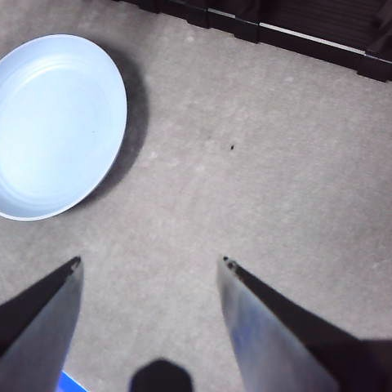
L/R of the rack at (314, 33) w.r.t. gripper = right
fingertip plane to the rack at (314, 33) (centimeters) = 22.7
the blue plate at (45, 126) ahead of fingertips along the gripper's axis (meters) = 0.291
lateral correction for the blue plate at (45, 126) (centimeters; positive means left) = 12.2
